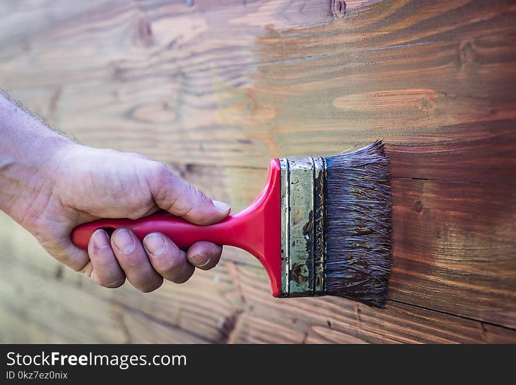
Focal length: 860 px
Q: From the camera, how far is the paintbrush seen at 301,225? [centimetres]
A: 57.6 cm
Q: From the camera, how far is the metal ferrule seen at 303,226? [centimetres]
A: 57.6 cm
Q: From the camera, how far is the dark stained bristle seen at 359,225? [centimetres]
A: 58.3 cm
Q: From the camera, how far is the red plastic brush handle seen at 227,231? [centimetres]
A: 59.4 cm
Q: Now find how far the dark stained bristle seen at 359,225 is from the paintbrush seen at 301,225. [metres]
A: 0.040 m
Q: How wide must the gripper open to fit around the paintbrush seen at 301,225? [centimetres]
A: 9.4 cm
